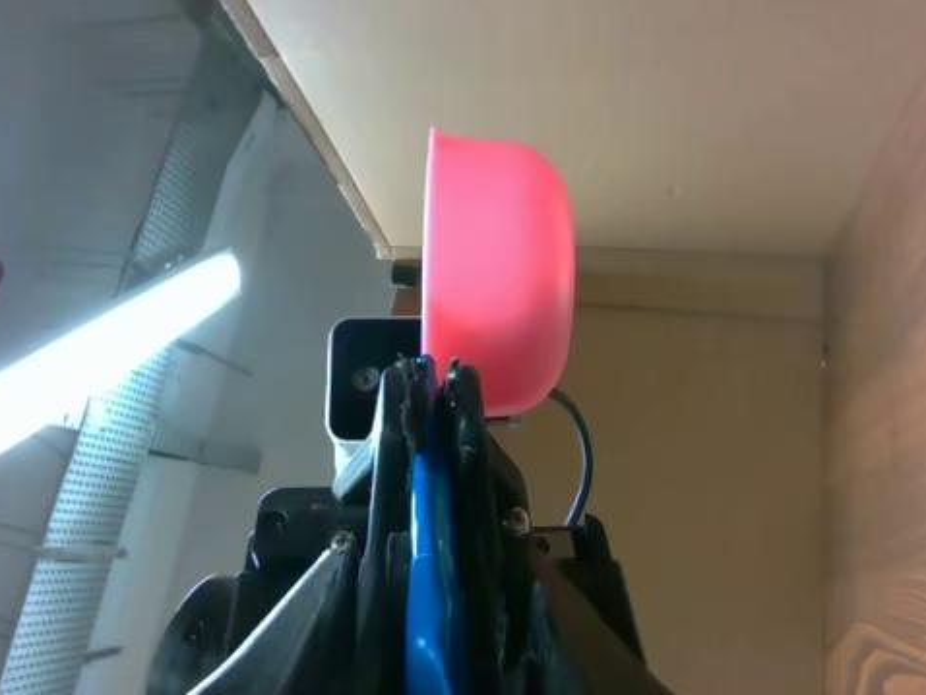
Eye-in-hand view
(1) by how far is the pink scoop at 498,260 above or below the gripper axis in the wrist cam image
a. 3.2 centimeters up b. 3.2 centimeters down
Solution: a. 3.2 centimeters up
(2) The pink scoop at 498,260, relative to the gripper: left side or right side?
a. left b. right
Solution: b. right
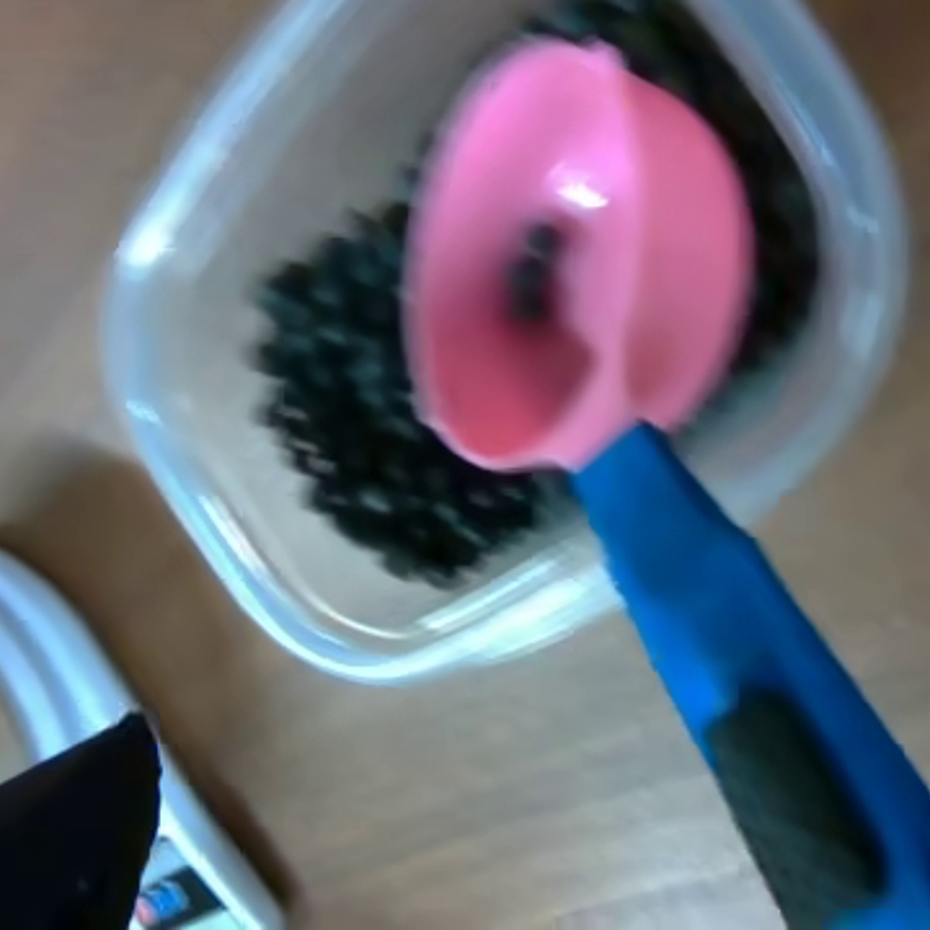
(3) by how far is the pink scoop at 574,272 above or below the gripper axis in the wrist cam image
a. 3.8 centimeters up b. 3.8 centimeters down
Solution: a. 3.8 centimeters up
